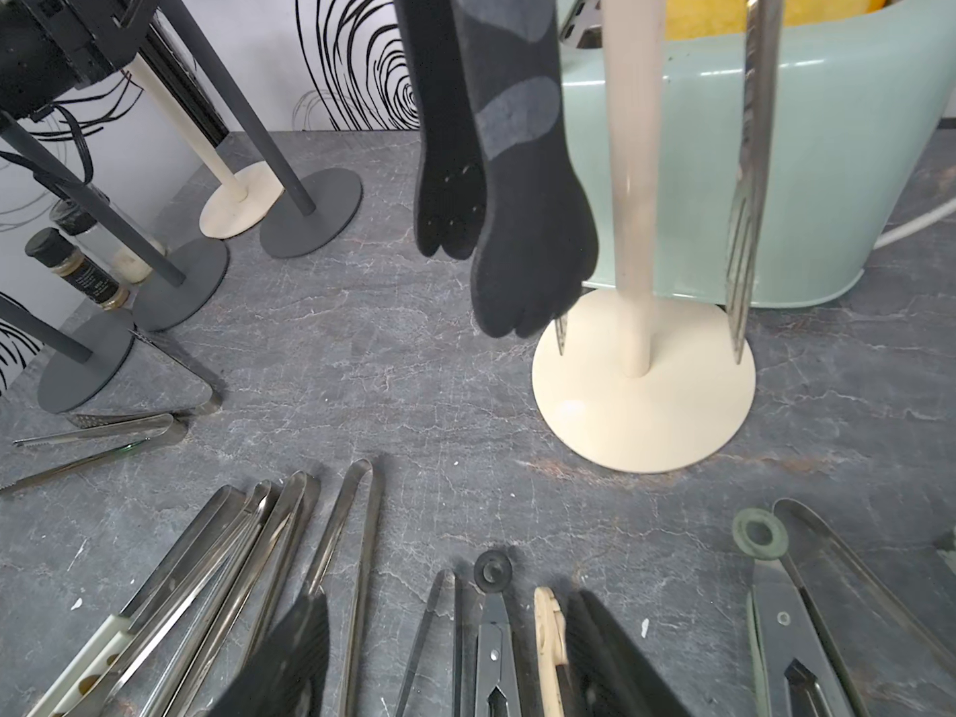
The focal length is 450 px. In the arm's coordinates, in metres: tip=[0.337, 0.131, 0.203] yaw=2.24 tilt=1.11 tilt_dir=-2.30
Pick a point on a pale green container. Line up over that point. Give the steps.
Pale green container: at (868, 69)
Spot straight below the gripper: (554, 668)
Error right in the image ≈ 0.166 m
Error up in the image ≈ 0.181 m
Image right, in the arm's axes = (cos(yaw), sin(yaw)) = (cos(2.24), sin(2.24)) = (-0.620, 0.784)
Image up, in the arm's axes = (-sin(yaw), cos(yaw)) = (-0.784, -0.620)
Move = error right × image right + error up × image up = 0.166 × (-0.620, 0.784) + 0.181 × (-0.784, -0.620) = (-0.245, 0.018) m
New position = tip + move = (0.337, 0.131) + (-0.245, 0.018) = (0.092, 0.149) m
Length of the move = √((-0.245)² + 0.018²) = 0.246 m
Lined up already (within 0.02 m)? 0.246 ≥ 0.02, so no
